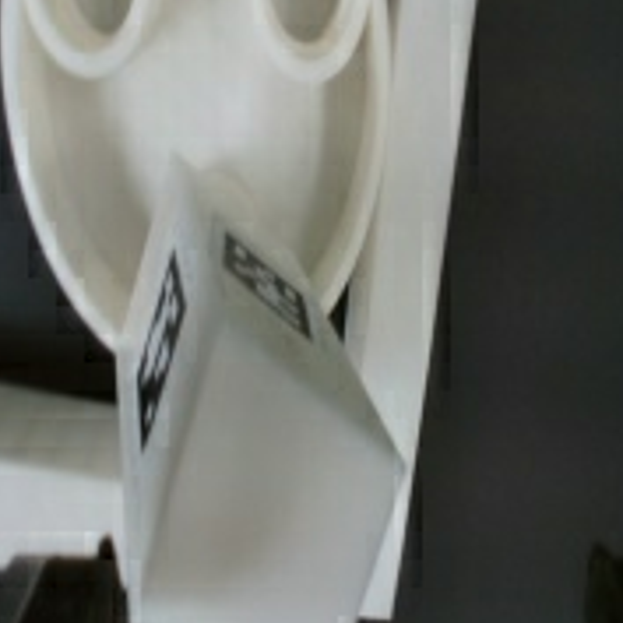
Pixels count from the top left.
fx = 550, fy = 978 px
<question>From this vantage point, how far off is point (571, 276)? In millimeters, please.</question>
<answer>Around 199 mm.</answer>
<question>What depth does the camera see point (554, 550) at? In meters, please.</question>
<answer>Around 0.220 m.</answer>
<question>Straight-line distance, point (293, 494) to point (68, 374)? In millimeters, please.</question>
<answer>Around 120 mm.</answer>
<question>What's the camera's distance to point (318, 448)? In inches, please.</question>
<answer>Around 3.7 in.</answer>
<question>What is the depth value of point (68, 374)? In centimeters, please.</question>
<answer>Around 18.7 cm.</answer>
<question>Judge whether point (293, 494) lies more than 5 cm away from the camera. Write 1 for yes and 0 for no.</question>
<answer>1</answer>
